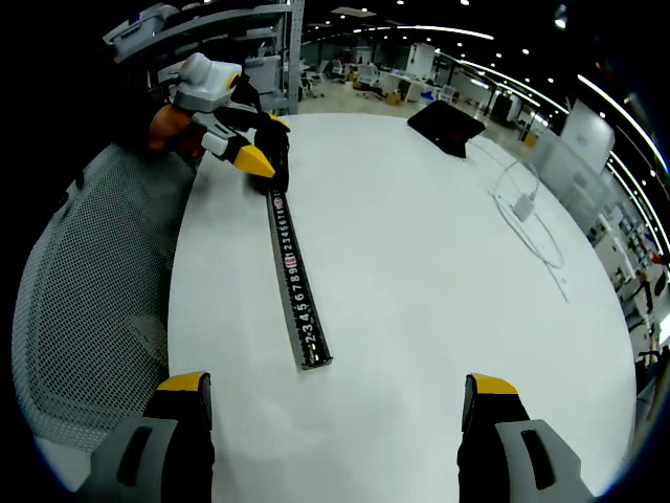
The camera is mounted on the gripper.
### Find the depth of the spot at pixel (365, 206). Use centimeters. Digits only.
28.9

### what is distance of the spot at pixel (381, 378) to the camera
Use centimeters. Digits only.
16.7

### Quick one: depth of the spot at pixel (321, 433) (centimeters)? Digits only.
13.7

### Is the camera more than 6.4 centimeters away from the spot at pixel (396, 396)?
yes

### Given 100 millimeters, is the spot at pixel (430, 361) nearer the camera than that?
no

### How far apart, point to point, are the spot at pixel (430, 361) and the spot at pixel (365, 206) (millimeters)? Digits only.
206

